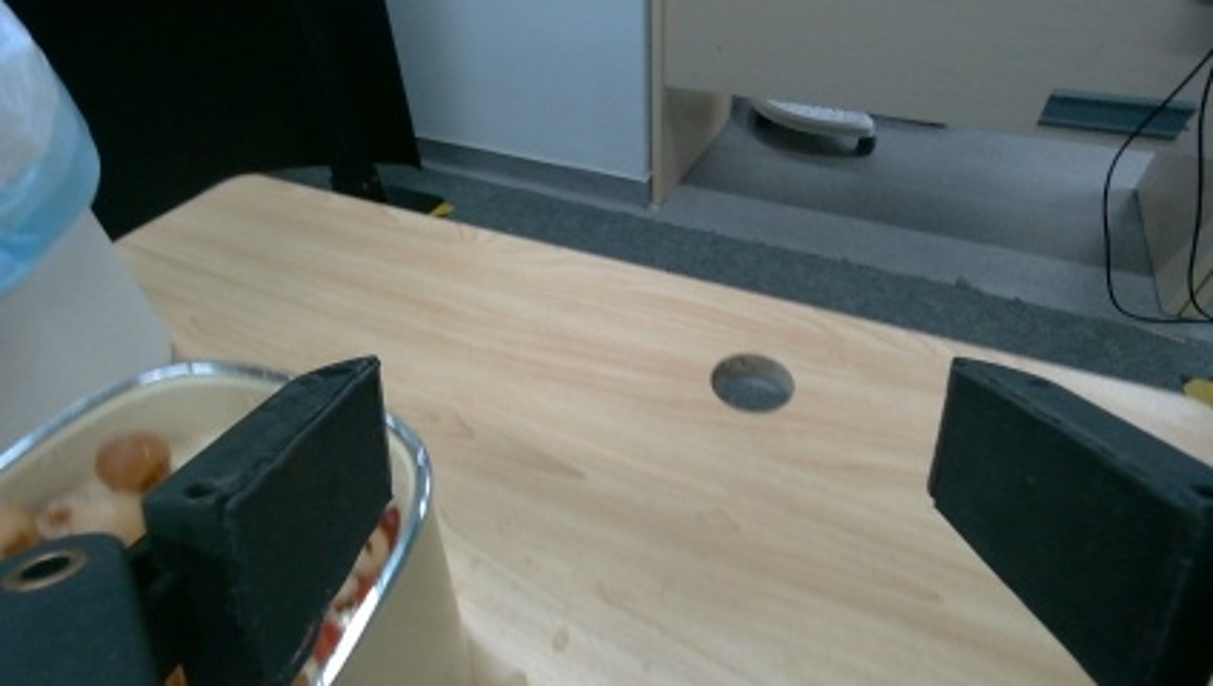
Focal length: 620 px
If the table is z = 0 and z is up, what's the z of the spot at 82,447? 4.7 inches
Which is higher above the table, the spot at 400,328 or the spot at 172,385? the spot at 172,385
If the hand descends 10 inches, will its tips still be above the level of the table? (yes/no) no
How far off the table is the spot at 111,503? 4.1 inches
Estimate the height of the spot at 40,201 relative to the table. 6.1 inches
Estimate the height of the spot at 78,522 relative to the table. 4.3 inches
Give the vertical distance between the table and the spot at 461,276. 0.0 inches
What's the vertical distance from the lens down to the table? 10.9 inches
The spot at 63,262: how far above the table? 4.4 inches
